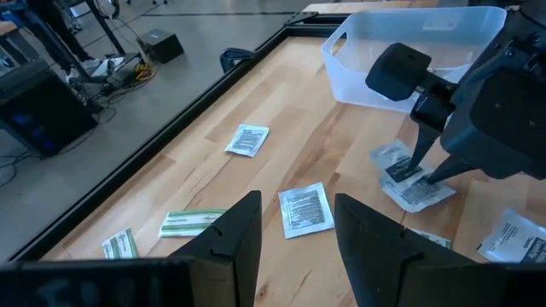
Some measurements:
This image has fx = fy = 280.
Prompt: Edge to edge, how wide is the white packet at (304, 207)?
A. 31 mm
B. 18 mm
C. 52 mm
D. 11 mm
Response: C. 52 mm

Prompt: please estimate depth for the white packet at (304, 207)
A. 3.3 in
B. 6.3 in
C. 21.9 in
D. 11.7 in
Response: D. 11.7 in

